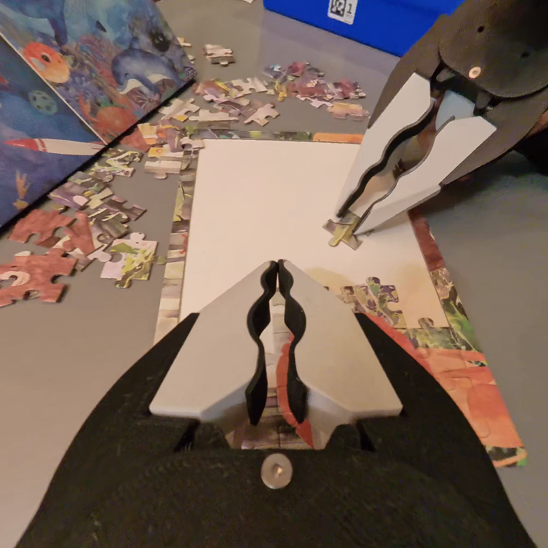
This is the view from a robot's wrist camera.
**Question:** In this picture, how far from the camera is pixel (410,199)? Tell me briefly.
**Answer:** The image puts pixel (410,199) at a depth of 18.7 centimeters.

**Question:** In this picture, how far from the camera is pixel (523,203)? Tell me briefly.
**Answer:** The image puts pixel (523,203) at a depth of 25.7 centimeters.

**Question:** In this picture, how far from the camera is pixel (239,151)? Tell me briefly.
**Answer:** The image puts pixel (239,151) at a depth of 27.0 centimeters.

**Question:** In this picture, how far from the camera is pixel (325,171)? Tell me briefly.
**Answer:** The image puts pixel (325,171) at a depth of 26.3 centimeters.

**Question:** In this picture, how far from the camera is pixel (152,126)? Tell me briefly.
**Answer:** The image puts pixel (152,126) at a depth of 27.8 centimeters.

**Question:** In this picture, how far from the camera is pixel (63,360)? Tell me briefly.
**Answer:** The image puts pixel (63,360) at a depth of 16.0 centimeters.

